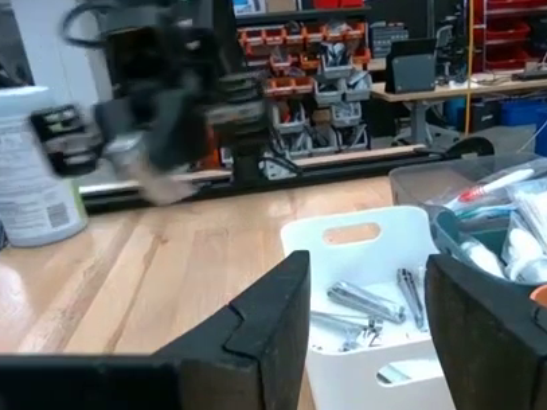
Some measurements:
Question: Ranking the trays at pixel (370, 305) and the surface at (116, 49) by distance from the camera, which comes out farther?
A: the surface at (116, 49)
B: the trays at pixel (370, 305)
Answer: B

Question: Ranking the surface at (286, 172) and the surface at (407, 41) by distance from the camera, which comes out farther?
A: the surface at (407, 41)
B: the surface at (286, 172)
Answer: A

Question: Ranking the surface at (304, 36) and the surface at (215, 264) by distance from the camera, which comes out farther?
A: the surface at (215, 264)
B: the surface at (304, 36)
Answer: B

Question: Ranking the surface at (381, 192) and the surface at (390, 296) by distance from the camera, which comes out farther?
A: the surface at (390, 296)
B: the surface at (381, 192)
Answer: B

Question: Q: distance between the trays at pixel (370, 305) and the surface at (304, 36)?
A: 1.293 metres
B: 4.497 metres
C: 2.412 metres
Answer: C

